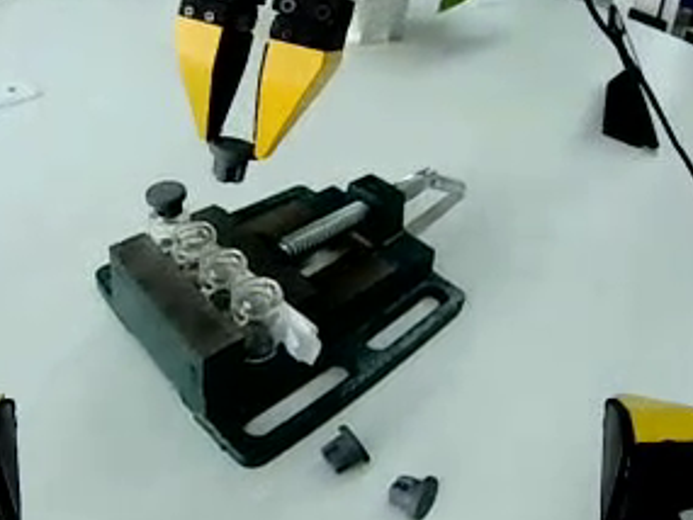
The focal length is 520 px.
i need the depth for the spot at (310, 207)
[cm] 29.0
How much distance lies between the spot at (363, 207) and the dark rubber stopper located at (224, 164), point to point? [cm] 10.3
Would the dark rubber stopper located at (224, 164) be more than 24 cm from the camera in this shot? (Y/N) N
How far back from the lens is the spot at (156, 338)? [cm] 20.6
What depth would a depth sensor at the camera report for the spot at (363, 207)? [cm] 27.4
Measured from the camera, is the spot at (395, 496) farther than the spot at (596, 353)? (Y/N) N
